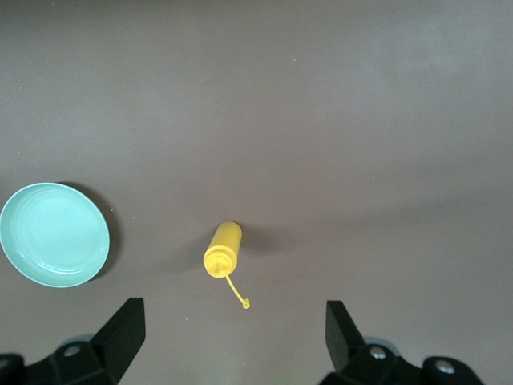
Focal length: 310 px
Query: Robot, how far are your fingertips from the yellow squeeze bottle located at (224, 249) (inches)?
Result: 11.1
